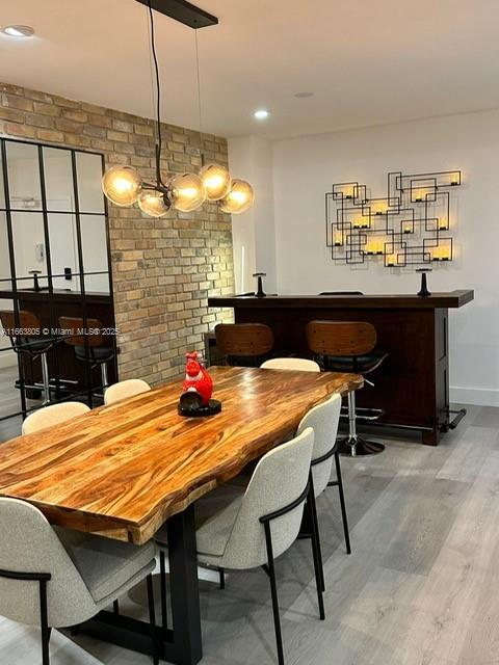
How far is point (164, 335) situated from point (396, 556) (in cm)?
310

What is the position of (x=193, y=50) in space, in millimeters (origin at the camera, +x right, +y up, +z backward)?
(-318, 1612, -3535)

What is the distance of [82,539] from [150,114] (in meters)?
3.86

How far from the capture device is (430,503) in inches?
145

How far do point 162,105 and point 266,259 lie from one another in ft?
7.03

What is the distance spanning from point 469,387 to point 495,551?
9.70 feet

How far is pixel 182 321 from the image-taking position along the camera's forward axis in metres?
5.81

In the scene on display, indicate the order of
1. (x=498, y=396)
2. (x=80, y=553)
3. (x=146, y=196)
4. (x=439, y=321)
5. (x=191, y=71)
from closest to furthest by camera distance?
(x=80, y=553) → (x=146, y=196) → (x=191, y=71) → (x=439, y=321) → (x=498, y=396)

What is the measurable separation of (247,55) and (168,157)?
2.05 metres

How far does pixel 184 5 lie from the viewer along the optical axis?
9.46ft

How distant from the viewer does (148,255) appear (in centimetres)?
538

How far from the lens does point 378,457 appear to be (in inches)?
176

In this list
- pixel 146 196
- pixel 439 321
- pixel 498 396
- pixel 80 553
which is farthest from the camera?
pixel 498 396

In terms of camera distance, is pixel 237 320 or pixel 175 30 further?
pixel 237 320

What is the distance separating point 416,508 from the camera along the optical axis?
362cm

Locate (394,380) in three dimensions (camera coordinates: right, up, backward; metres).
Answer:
(1.14, -0.38, -4.85)

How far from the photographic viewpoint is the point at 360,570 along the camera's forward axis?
296 cm

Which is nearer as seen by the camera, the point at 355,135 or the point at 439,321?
the point at 439,321

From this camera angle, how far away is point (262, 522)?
7.16 feet

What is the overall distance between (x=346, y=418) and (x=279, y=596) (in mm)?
2602

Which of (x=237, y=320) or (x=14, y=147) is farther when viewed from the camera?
(x=237, y=320)

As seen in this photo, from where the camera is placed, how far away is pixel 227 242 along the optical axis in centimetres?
645

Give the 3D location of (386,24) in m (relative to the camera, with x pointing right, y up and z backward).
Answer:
(0.71, 1.60, -3.22)
